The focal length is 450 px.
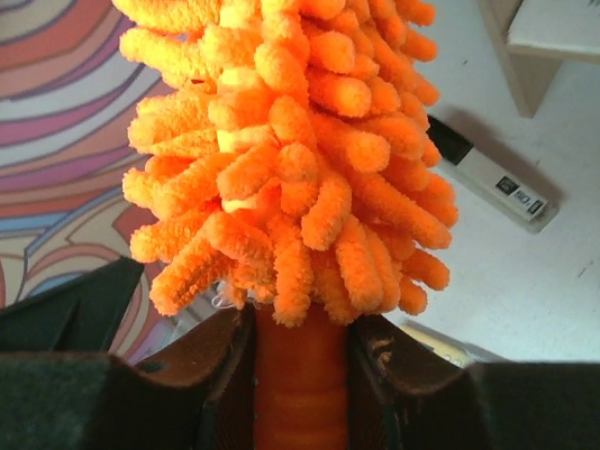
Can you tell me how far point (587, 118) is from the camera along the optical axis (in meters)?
0.398

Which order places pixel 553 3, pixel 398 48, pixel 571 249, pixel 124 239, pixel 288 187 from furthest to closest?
pixel 124 239
pixel 571 249
pixel 553 3
pixel 398 48
pixel 288 187

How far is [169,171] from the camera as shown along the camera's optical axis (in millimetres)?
104

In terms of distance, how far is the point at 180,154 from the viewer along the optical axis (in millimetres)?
104

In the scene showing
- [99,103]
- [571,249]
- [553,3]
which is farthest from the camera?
[99,103]

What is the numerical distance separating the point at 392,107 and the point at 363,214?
26 mm

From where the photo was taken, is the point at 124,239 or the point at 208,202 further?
the point at 124,239

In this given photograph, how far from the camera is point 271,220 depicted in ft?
0.319

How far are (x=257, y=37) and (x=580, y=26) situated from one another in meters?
0.293

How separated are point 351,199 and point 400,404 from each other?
0.173 ft

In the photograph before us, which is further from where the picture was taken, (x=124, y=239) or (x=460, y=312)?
(x=124, y=239)

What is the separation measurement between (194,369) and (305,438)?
3.9 cm

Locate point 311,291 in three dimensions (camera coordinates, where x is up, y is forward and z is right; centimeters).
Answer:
(-1.5, 9.9, 0.3)

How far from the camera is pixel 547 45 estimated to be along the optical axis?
30.4 cm

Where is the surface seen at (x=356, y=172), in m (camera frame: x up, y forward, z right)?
(0.012, 0.101, 0.013)

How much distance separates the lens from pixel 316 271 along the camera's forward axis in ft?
0.324

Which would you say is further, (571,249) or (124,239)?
(124,239)

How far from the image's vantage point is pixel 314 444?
0.327ft

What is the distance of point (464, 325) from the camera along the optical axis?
0.410 meters

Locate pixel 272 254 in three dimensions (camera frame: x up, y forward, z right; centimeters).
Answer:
(-0.6, 9.6, -0.6)

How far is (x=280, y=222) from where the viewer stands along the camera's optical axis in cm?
9.7

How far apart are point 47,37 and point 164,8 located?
0.410 m

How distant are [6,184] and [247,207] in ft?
1.485
